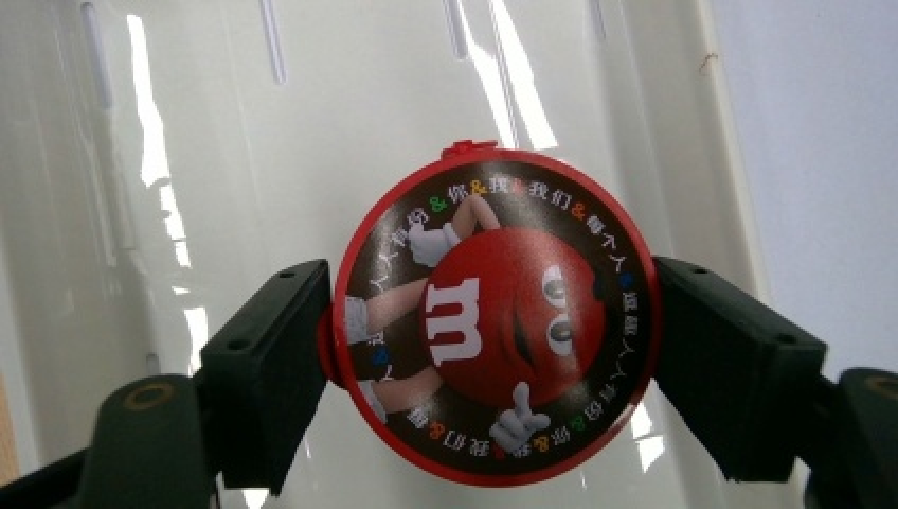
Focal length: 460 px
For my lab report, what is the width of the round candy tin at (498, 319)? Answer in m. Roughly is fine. 0.05 m, roughly.
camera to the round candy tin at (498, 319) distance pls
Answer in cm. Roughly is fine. 9 cm, roughly.
